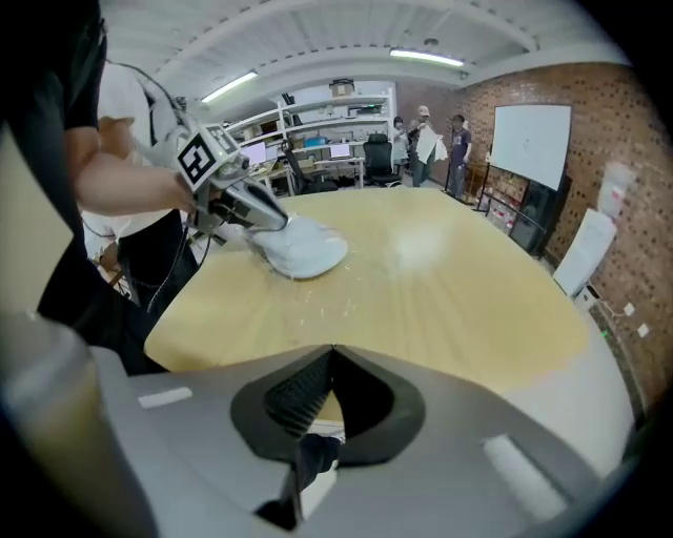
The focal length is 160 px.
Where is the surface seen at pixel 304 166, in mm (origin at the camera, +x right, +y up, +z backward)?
(-565, 1825, -2607)

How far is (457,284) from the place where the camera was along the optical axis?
0.161 metres

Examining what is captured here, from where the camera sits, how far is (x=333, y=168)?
9.026 ft

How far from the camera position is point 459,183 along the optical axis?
2415 millimetres

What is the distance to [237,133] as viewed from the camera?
2.638m

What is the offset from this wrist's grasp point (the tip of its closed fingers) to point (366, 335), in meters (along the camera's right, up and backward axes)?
(0.034, -0.008, -0.024)

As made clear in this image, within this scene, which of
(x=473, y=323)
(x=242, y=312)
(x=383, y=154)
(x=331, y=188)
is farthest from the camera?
(x=383, y=154)

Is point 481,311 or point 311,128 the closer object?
point 481,311

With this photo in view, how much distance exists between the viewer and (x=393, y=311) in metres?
0.146

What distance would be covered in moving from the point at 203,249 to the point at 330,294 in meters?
2.884

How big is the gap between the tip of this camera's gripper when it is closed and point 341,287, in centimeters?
7.9

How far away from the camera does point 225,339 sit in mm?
136

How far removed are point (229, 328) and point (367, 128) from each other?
12.098 ft

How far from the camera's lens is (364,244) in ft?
0.809

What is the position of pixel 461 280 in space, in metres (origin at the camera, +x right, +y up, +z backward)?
(0.154, -0.017, -0.165)

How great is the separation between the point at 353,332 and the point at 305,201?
456 mm

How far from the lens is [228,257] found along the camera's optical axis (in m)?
0.263

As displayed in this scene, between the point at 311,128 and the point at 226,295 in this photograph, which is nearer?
the point at 226,295

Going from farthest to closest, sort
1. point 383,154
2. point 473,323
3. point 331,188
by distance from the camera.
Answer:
point 383,154 > point 331,188 > point 473,323

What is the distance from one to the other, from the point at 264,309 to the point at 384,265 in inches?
6.11

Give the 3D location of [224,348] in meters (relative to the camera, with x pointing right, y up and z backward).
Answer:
(-0.110, -0.082, -0.128)

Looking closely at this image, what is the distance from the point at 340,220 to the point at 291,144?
2.252 metres

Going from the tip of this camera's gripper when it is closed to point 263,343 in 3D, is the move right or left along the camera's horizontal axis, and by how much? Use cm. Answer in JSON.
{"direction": "left", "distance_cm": 6.0}

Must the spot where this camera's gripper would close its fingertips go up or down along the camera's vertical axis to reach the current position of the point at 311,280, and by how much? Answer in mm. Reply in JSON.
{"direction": "up", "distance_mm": 36}

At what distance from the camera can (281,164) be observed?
8.445 feet

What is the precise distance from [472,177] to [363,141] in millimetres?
2124
